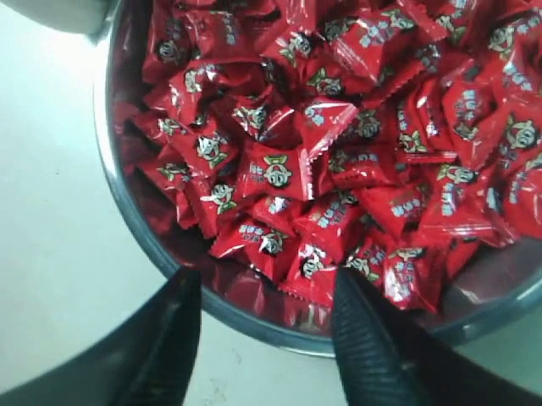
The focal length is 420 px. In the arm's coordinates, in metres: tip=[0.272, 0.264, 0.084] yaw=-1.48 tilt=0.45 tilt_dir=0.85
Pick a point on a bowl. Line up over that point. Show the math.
Bowl: pixel (500, 285)
Where the gripper would land: (317, 250)
Error right in the image ≈ 0.074 m
Error up in the image ≈ -0.007 m
Image right, in the arm's axes = (cos(yaw), sin(yaw)) = (cos(-1.48), sin(-1.48)) = (0.091, -0.996)
Image up, in the arm's axes = (-sin(yaw), cos(yaw)) = (0.996, 0.091)
Move = error right * image right + error up * image up = 0.074 * (0.091, -0.996) + (-0.007) * (0.996, 0.091) = (0.000, -0.074) m
Goal = tip + move = (0.272, 0.264) + (0.000, -0.074) = (0.272, 0.190) m
Length of the move = sqrt(0.000^2 + (-0.074)^2) = 0.074 m
Lined up already (within 0.02 m)? 0.074 >= 0.02, so no
